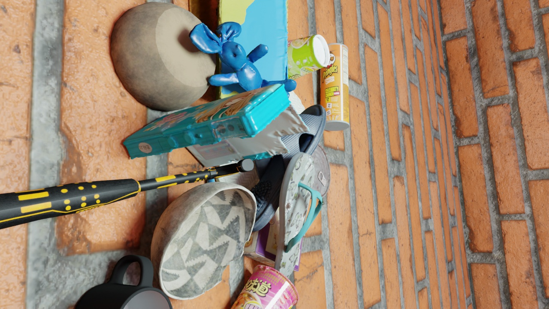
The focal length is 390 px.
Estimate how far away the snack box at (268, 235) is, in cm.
77.0
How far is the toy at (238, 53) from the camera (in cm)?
60.7
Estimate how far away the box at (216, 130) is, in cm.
53.9
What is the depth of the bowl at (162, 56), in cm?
58.8
